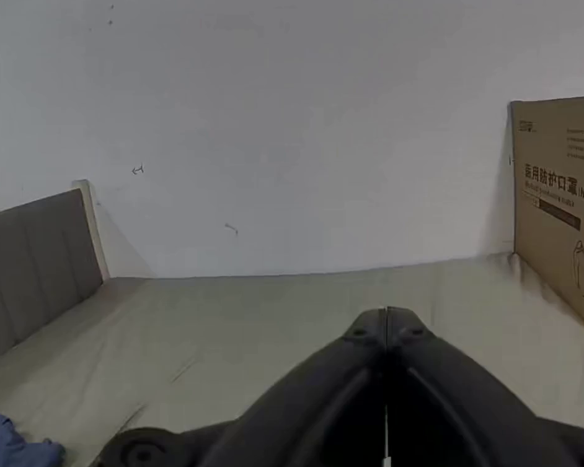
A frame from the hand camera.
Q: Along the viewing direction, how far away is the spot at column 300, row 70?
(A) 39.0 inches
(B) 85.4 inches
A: A
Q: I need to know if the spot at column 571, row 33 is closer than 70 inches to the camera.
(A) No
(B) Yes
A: B
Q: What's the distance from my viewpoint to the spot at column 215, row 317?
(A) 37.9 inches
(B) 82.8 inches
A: A
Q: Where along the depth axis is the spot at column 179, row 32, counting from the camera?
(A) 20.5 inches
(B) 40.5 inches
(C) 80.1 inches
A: B
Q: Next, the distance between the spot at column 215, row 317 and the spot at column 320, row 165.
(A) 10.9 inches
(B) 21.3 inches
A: B
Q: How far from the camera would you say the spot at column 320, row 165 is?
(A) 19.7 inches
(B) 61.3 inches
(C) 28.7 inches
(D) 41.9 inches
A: D
